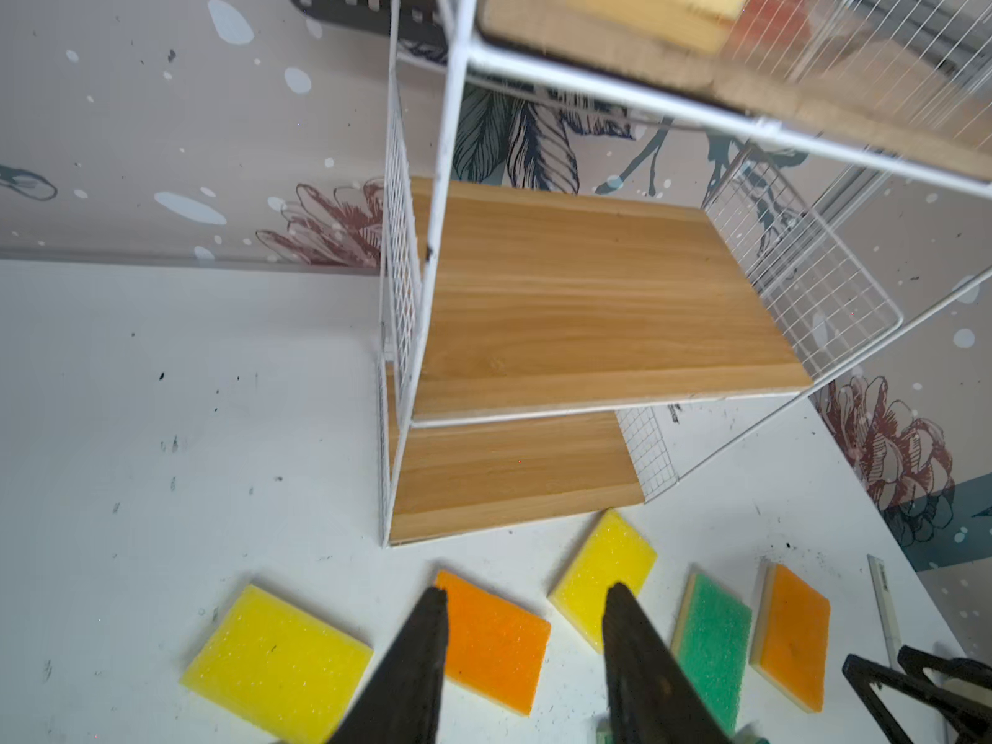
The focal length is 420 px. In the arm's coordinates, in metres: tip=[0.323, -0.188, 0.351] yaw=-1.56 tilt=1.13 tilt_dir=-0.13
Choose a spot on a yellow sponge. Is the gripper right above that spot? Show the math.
Yellow sponge: pixel (615, 556)
Where the gripper would land: (402, 677)
Offset right in the picture ≈ 0.203 m
Offset up in the picture ≈ 0.098 m
Picture right, in the arm's axes = (cos(yaw), sin(yaw)) = (cos(-1.56), sin(-1.56)) = (0.011, -1.000)
Picture up, in the arm's axes = (-sin(yaw), cos(yaw)) = (1.000, 0.011)
Move = offset right × picture right + offset up × picture up = 0.203 × (0.011, -1.000) + 0.098 × (1.000, 0.011) = (0.100, -0.202) m
New position = tip + move = (0.323, -0.188) + (0.100, -0.202) = (0.423, -0.390) m
Distance to move = √(0.100² + (-0.202)²) = 0.225 m
Lined up (within 0.02 m)? 0.225 ≥ 0.02, so no
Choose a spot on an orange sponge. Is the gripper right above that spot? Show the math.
Orange sponge: pixel (499, 637)
Where the gripper would land: (402, 677)
Offset right in the picture ≈ 0.079 m
Offset up in the picture ≈ 0.027 m
Picture right, in the arm's axes = (cos(yaw), sin(yaw)) = (cos(-1.56), sin(-1.56)) = (0.011, -1.000)
Picture up, in the arm's axes = (-sin(yaw), cos(yaw)) = (1.000, 0.011)
Move = offset right × picture right + offset up × picture up = 0.079 × (0.011, -1.000) + 0.027 × (1.000, 0.011) = (0.028, -0.079) m
New position = tip + move = (0.323, -0.188) + (0.028, -0.079) = (0.351, -0.267) m
Distance to move = √(0.028² + (-0.079)²) = 0.084 m
Lined up (within 0.02 m)? 0.084 ≥ 0.02, so no
